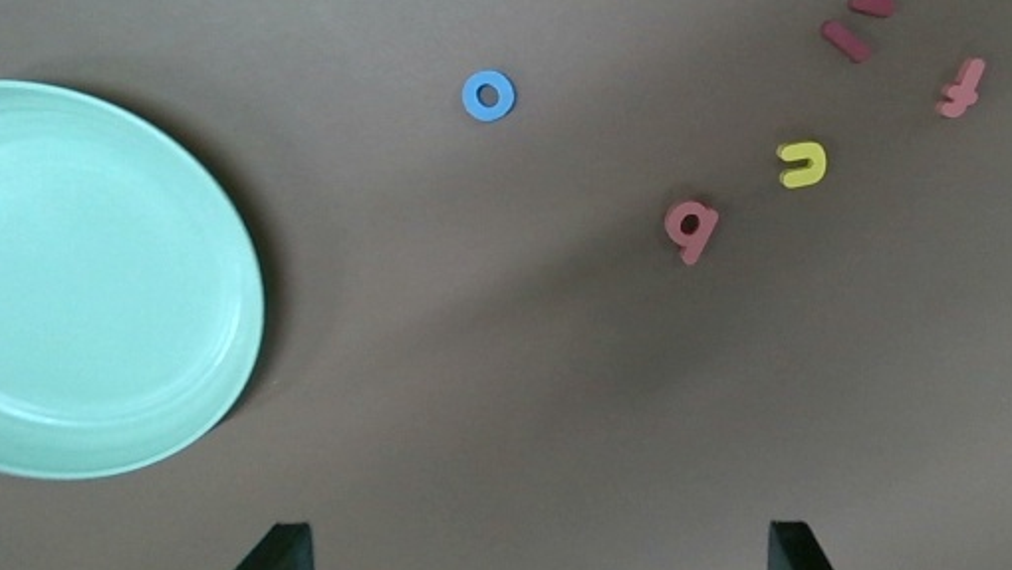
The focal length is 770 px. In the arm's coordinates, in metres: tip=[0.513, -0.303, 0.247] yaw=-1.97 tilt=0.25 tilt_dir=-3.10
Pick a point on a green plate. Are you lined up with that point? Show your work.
Green plate: pixel (106, 286)
Going straight down, the gripper lands at: (517, 215)
Error right in the picture ~ -0.209 m
Error up in the picture ~ -0.024 m
Picture right, in the arm's axes = (cos(yaw), sin(yaw)) = (cos(-1.97), sin(-1.97)) = (-0.389, -0.921)
Picture up, in the arm's axes = (-sin(yaw), cos(yaw)) = (0.921, -0.389)
Move = error right * picture right + error up * picture up = -0.209 * (-0.389, -0.921) + (-0.024) * (0.921, -0.389) = (0.059, 0.202) m
Target = tip + move = (0.513, -0.303) + (0.059, 0.202) = (0.572, -0.101) m
Length of the move = sqrt(0.059**2 + 0.202**2) = 0.210 m
Lined up (within 0.02 m)? 0.210 >= 0.02, so no
